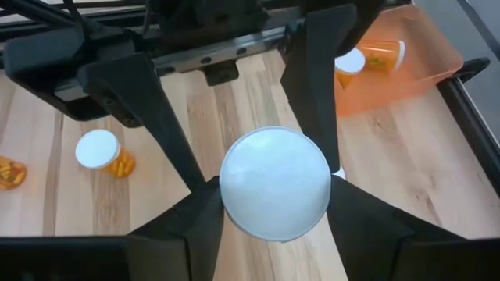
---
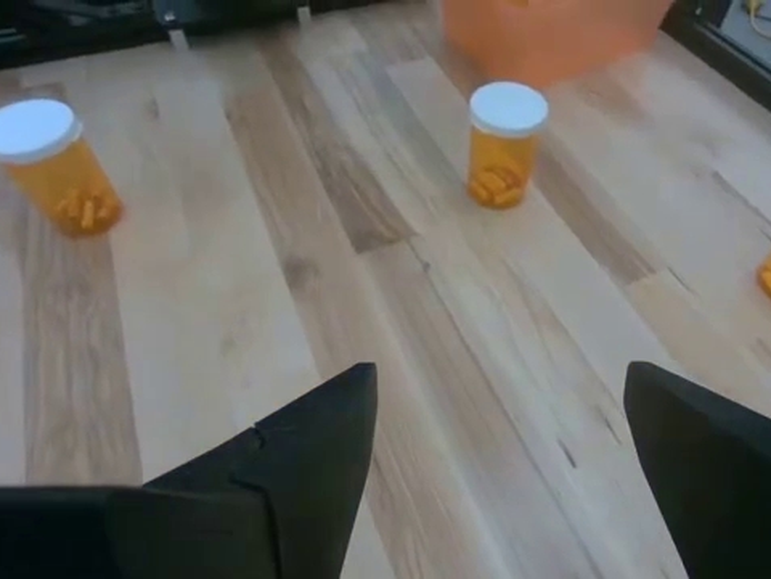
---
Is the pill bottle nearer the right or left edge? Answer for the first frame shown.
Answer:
Left.
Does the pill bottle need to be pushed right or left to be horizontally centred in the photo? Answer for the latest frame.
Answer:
Right.
